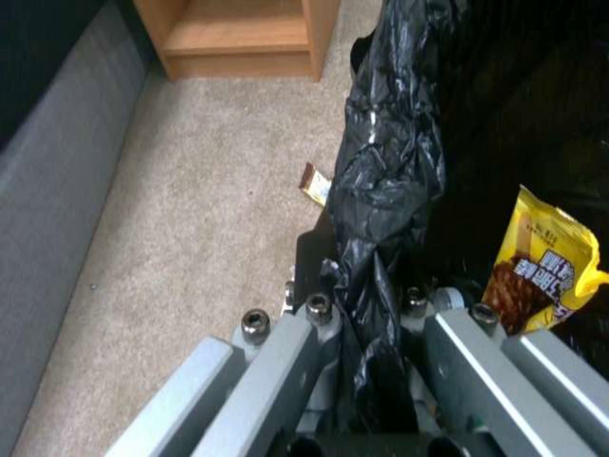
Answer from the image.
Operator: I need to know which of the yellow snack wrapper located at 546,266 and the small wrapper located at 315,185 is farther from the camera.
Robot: The small wrapper.
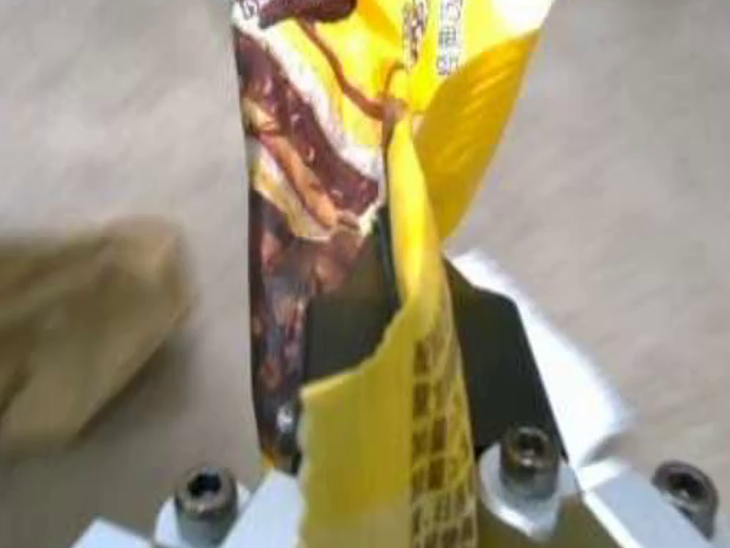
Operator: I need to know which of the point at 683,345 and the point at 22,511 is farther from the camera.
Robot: The point at 683,345.
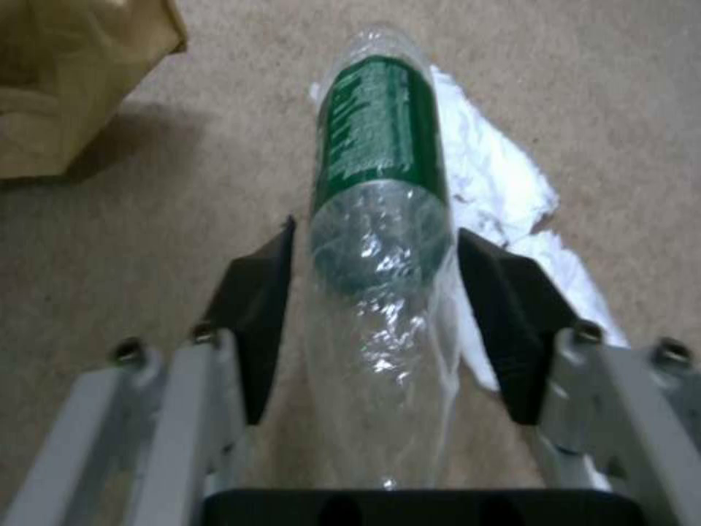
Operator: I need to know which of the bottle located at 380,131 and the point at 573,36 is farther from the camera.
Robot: The point at 573,36.
